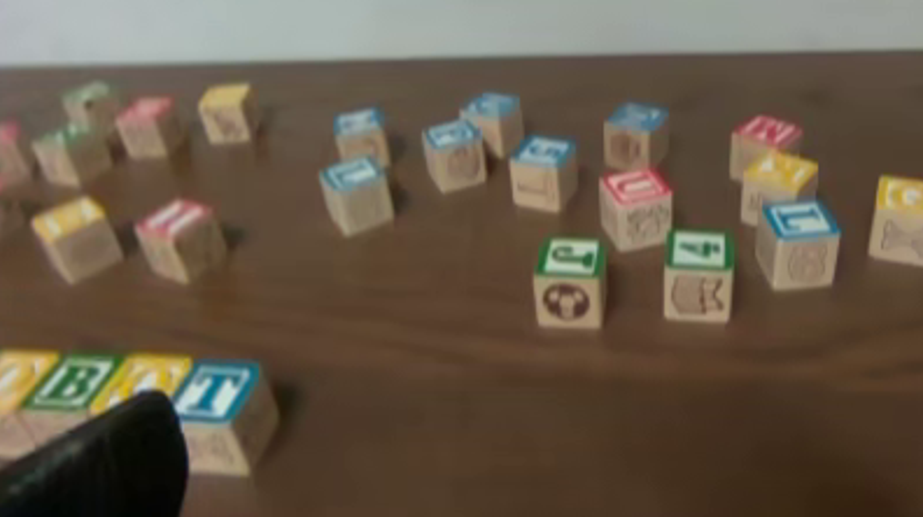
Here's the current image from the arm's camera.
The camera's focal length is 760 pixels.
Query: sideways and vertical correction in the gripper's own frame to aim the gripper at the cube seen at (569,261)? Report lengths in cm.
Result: 0.8 centimetres right, 10.7 centimetres down
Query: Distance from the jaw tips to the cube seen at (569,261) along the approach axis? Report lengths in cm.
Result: about 22.6 centimetres
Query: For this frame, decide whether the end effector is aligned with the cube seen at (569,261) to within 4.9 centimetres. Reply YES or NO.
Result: NO
